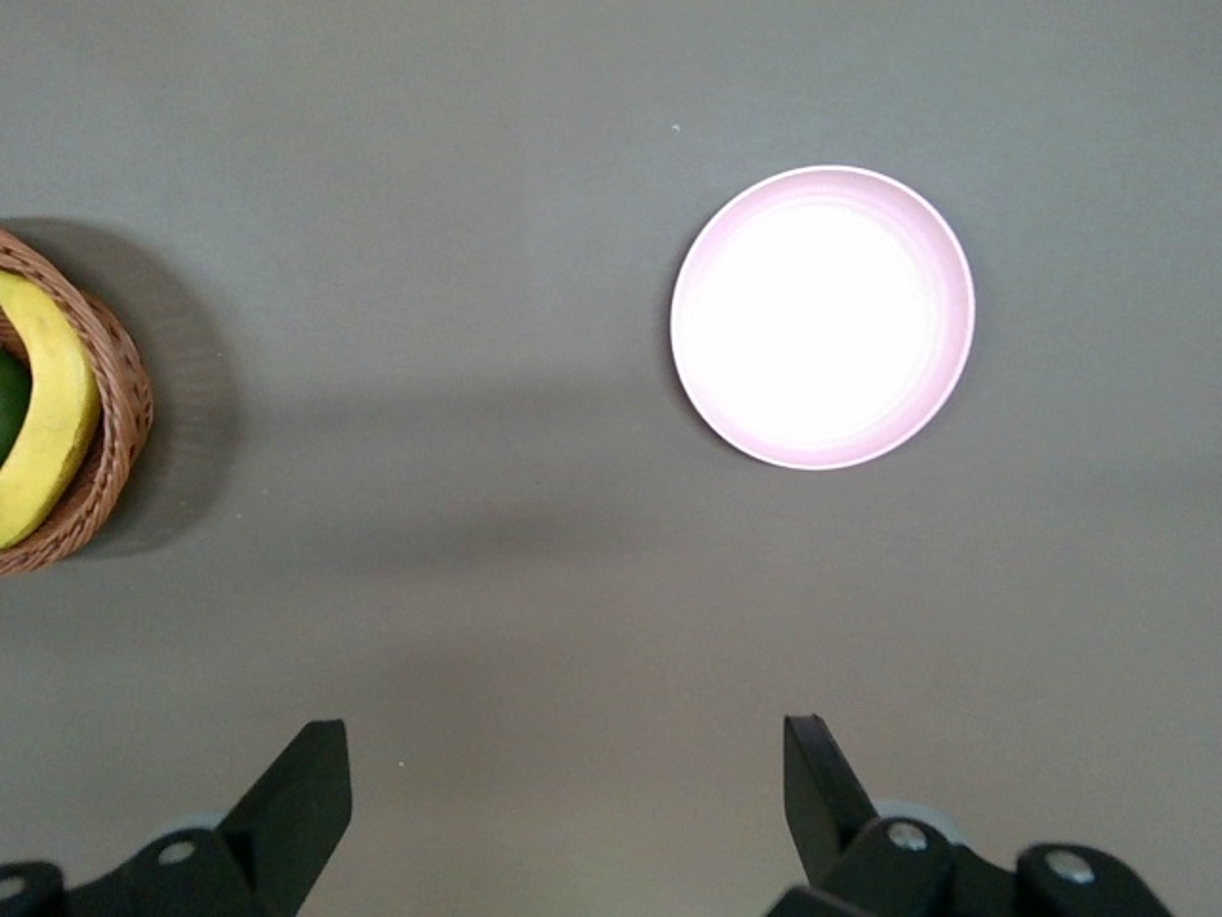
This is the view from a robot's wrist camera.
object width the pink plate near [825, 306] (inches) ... 7.7
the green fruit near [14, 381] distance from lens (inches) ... 19.4
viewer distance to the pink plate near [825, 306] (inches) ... 19.5
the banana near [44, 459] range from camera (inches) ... 19.4
